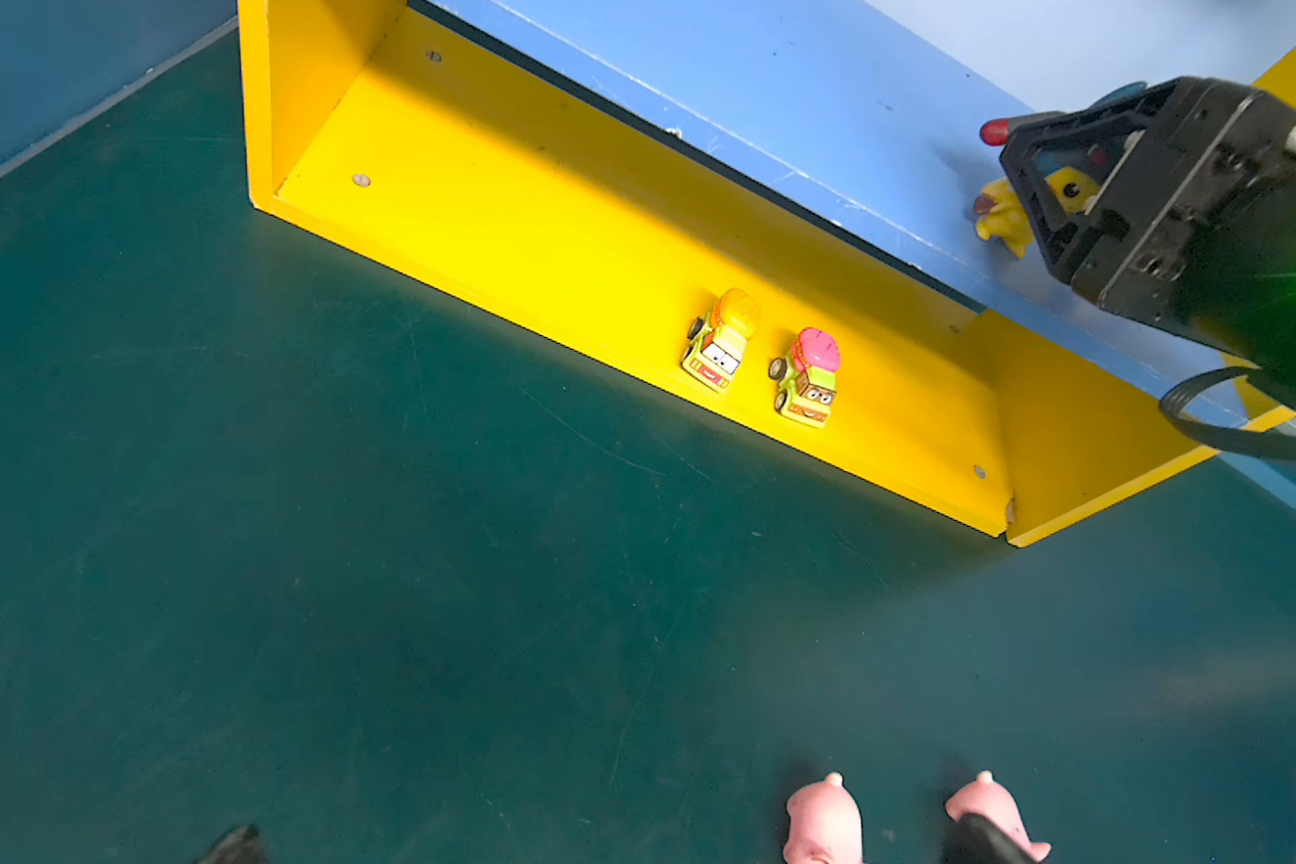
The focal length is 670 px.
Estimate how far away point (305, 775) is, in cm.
23.7
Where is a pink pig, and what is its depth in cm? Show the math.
Location: (827, 822)
Edges: (785, 861), (860, 832)
Apparent size = sqrt((860 - 785)^2 + (861 - 832)^2) = 80 px
Actual size ≈ 3.3 cm
Distance from the camera = focal length * actual size / apparent size = 670 * 3.3 / 80 = 27.6 cm
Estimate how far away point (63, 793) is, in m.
0.21
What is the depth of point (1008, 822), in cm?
31.2
